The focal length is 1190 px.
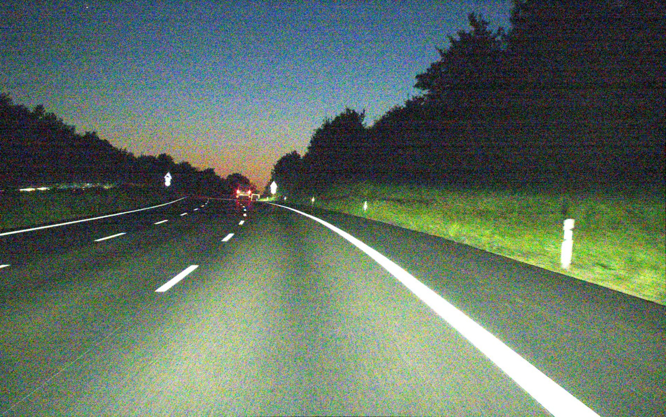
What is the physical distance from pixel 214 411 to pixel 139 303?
26.6 feet

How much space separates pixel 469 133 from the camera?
63.4 meters

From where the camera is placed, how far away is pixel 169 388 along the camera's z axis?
9254 mm

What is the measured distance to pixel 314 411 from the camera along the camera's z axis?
8.31 metres

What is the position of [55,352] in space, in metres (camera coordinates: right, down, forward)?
(-2.56, 1.36, 11.03)

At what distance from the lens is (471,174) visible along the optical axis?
58044 mm

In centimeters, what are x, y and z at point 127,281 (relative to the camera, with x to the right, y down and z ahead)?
(-336, 127, 1963)

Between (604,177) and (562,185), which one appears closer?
(604,177)

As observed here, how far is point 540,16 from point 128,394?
51.0 meters

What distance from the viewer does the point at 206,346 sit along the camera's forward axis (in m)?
11.6

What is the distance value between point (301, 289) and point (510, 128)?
3409 cm

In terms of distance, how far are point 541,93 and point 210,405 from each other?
1776 inches

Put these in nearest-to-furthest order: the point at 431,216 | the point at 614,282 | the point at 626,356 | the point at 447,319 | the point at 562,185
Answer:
the point at 626,356 < the point at 447,319 < the point at 614,282 < the point at 562,185 < the point at 431,216

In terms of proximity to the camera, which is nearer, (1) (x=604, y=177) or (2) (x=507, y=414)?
(2) (x=507, y=414)

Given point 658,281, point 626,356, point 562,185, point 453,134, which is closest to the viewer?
point 626,356

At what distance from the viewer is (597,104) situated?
114 feet

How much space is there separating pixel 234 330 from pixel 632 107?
2282 centimetres

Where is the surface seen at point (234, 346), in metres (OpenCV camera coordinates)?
(-0.95, 1.39, 11.69)

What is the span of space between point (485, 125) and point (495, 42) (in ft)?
53.6

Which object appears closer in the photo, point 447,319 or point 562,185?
point 447,319

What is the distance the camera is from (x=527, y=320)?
14.1 metres

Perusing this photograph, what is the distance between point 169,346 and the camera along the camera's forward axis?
1152 cm

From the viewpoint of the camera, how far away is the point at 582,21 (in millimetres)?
49971
